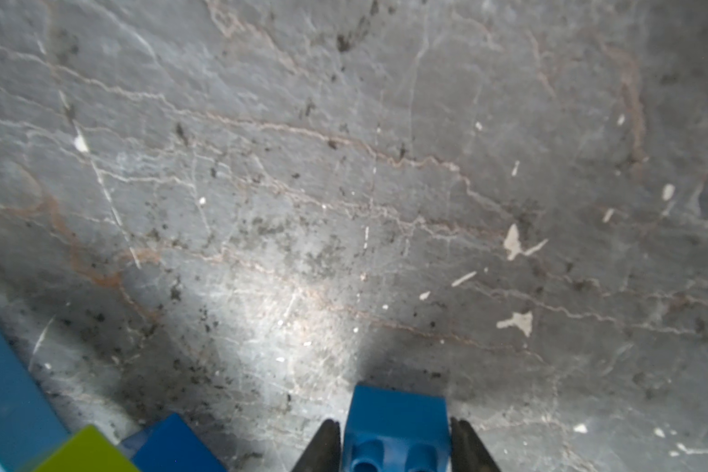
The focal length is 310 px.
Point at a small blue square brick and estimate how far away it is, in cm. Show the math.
Location: (395, 439)
Endpoints: (342, 451), (445, 468)
Apparent size = sqrt((445 - 342)**2 + (468 - 451)**2) = 104 px
True size ~ 3.0 cm
Distance = focal length * true size / apparent size = 310 * 3.0 / 104 = 8.9 cm
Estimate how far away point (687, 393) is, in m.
0.103
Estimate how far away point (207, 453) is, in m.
0.118
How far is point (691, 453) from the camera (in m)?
0.110
